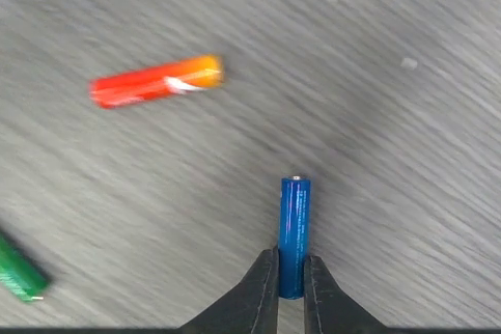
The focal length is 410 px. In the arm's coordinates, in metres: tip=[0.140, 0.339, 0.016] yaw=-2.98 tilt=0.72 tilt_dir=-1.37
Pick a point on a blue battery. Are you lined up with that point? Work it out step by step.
Blue battery: at (295, 187)
Spot straight below the gripper: (290, 264)
Offset right in the picture ≈ 0.002 m
Offset up in the picture ≈ 0.029 m
Picture right, in the arm's axes = (cos(yaw), sin(yaw)) = (cos(-2.98), sin(-2.98)) = (-0.987, -0.161)
Picture up, in the arm's axes = (-sin(yaw), cos(yaw)) = (0.161, -0.987)
Move = offset right · picture right + offset up · picture up = 0.002 · (-0.987, -0.161) + 0.029 · (0.161, -0.987) = (0.003, -0.029) m
Target = tip + move = (0.140, 0.339) + (0.003, -0.029) = (0.143, 0.310) m
Distance to move = √(0.003² + (-0.029)²) = 0.029 m
Lined up (within 0.02 m)? 0.029 ≥ 0.02, so no
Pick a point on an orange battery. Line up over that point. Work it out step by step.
Orange battery: at (200, 73)
Spot straight below the gripper: (290, 264)
Offset right in the picture ≈ -0.029 m
Offset up in the picture ≈ 0.065 m
Picture right, in the arm's axes = (cos(yaw), sin(yaw)) = (cos(-2.98), sin(-2.98)) = (-0.987, -0.161)
Picture up, in the arm's axes = (-sin(yaw), cos(yaw)) = (0.161, -0.987)
Move = offset right · picture right + offset up · picture up = -0.029 · (-0.987, -0.161) + 0.065 · (0.161, -0.987) = (0.039, -0.059) m
Target = tip + move = (0.140, 0.339) + (0.039, -0.059) = (0.179, 0.280) m
Distance to move = √(0.039² + (-0.059)²) = 0.071 m
Lined up already (within 0.02 m)? 0.071 ≥ 0.02, so no
